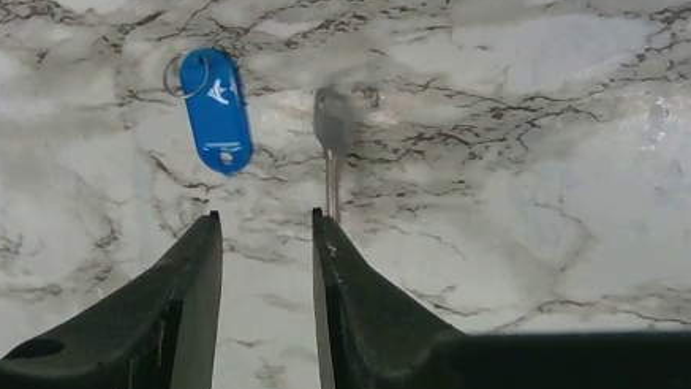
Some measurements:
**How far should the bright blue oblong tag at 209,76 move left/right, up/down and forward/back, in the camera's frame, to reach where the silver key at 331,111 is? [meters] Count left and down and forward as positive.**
(-0.044, 0.013, -0.006)

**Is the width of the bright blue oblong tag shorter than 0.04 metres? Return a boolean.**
True

